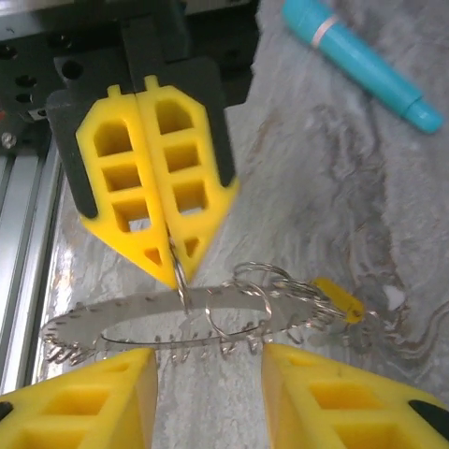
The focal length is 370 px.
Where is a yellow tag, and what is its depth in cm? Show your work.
Location: (342, 299)
Edge pixels: (323, 277), (360, 319)
Apparent span = √((360 − 323)² + (319 − 277)²) = 56 px
Physical span ≈ 4.4 cm
Depth = focal length × physical span / apparent span = 370 × 4.4 / 56 = 29.1 cm
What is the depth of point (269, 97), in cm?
41.4
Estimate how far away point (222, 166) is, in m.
0.114
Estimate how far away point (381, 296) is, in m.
0.311
